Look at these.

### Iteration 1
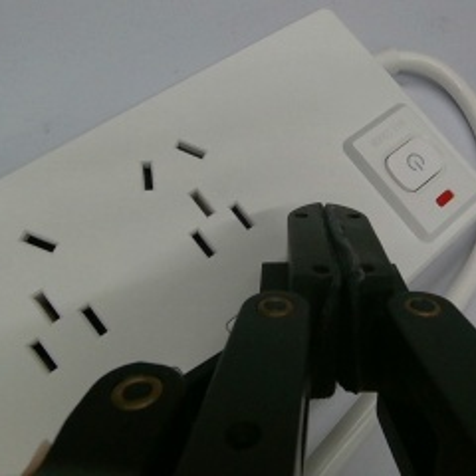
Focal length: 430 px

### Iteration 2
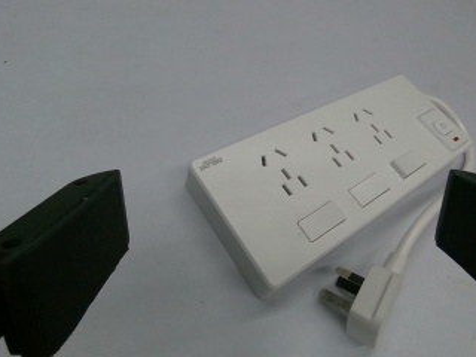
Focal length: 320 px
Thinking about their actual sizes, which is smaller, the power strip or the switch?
switch

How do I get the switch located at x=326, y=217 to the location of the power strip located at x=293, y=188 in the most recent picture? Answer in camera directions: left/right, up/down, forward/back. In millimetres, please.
left by 19 / up by 17 / forward by 6

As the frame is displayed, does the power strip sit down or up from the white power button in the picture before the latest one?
down

